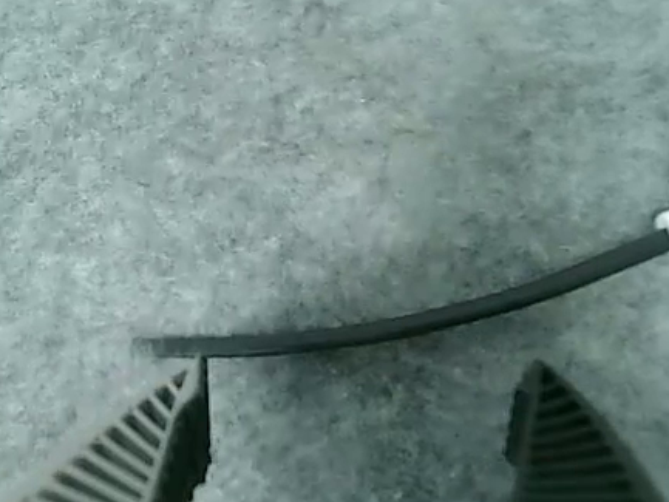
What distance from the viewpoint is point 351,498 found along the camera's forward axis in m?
0.148

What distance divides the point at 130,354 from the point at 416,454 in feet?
0.223

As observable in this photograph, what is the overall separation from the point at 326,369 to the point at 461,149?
0.193 ft

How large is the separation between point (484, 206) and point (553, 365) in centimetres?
3.7

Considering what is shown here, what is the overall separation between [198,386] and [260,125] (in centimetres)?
7.8

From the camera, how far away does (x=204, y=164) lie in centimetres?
17.0

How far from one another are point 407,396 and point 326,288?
0.029m

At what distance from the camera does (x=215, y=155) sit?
17.0cm

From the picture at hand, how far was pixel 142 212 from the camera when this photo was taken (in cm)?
16.9

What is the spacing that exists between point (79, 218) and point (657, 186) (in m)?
0.133

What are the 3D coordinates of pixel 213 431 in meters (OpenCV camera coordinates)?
(-0.027, 0.040, 0.154)

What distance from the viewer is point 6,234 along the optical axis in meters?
0.171

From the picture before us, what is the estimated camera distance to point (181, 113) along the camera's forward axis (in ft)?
0.573

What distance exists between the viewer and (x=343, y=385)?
15.4cm

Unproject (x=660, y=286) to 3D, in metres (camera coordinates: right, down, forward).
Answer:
(0.067, 0.007, 0.154)

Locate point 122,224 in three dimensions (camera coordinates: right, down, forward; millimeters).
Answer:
(-52, -6, 169)

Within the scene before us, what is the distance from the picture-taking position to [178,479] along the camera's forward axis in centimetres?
10.0

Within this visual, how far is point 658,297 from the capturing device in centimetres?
15.4
